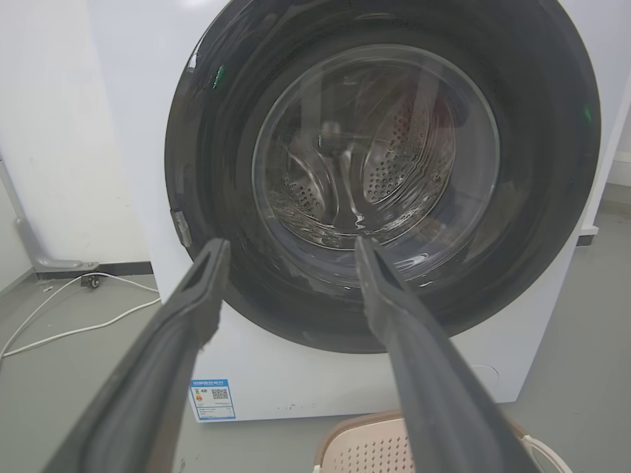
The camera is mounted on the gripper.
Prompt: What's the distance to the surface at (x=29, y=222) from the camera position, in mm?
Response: I'd say 991mm.

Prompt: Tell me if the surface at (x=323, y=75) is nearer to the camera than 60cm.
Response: Yes.

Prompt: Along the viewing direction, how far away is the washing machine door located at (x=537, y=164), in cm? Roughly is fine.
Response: Looks like 37cm.

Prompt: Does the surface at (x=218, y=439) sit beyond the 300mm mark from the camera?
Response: Yes.

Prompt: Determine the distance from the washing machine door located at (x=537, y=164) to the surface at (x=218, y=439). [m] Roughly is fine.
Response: It comes to 0.68m.

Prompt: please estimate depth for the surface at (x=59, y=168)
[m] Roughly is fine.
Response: I'd say 0.92m.

